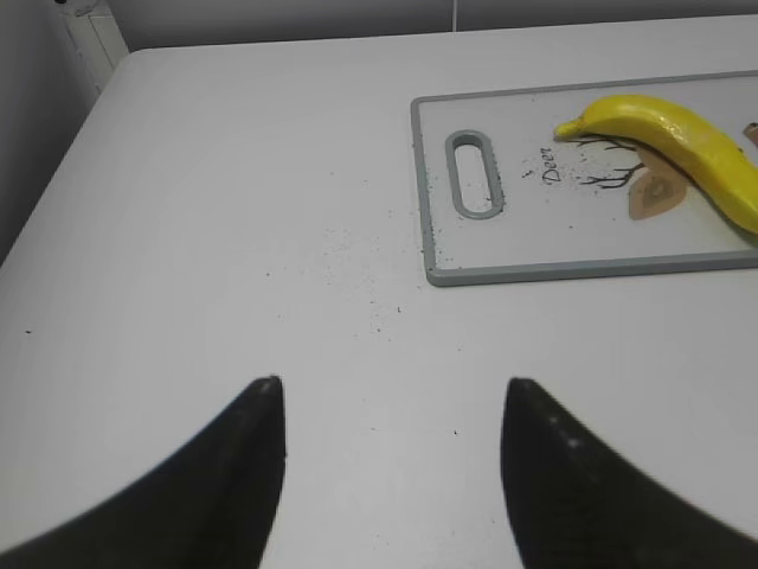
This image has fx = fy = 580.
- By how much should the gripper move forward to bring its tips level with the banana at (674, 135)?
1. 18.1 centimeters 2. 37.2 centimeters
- 2.
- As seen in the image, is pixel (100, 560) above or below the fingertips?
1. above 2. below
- 2.
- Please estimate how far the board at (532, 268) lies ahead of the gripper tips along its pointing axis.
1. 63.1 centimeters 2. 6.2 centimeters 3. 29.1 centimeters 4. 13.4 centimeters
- 3.
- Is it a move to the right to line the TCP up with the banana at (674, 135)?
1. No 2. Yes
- 2.
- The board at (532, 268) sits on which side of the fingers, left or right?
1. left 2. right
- 2.
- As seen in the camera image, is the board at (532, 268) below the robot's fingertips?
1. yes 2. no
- 2.
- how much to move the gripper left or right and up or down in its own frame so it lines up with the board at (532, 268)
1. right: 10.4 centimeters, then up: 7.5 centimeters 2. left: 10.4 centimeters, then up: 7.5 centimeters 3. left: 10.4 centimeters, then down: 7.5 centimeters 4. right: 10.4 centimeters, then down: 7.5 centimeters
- 4.
